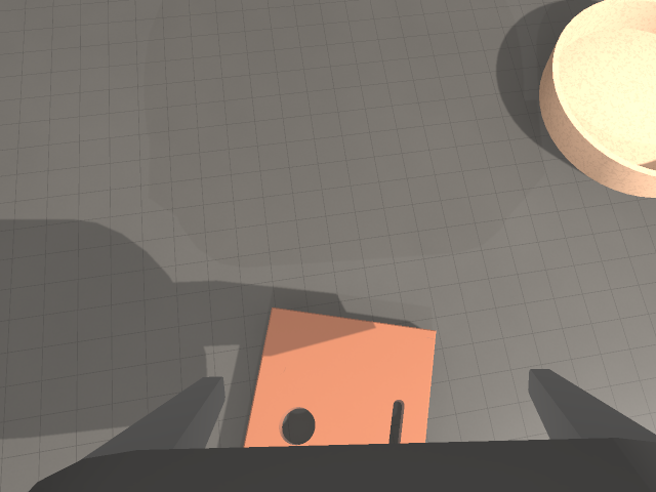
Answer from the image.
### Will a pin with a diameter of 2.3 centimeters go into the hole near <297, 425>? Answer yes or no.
no

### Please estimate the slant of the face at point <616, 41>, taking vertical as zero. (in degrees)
90°

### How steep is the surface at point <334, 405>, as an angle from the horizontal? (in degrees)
0°

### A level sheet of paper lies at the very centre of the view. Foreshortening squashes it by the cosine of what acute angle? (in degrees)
19°

